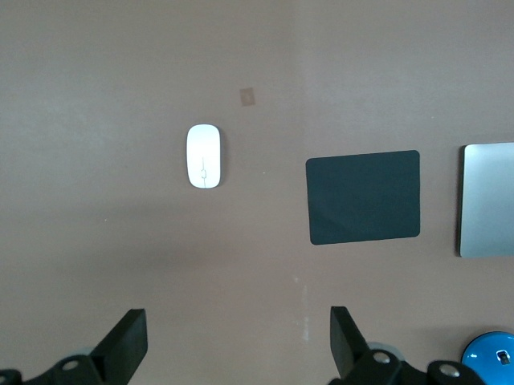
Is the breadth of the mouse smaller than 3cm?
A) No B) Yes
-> A) No
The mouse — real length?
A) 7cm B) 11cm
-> B) 11cm
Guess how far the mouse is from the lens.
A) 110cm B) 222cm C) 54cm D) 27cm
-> C) 54cm
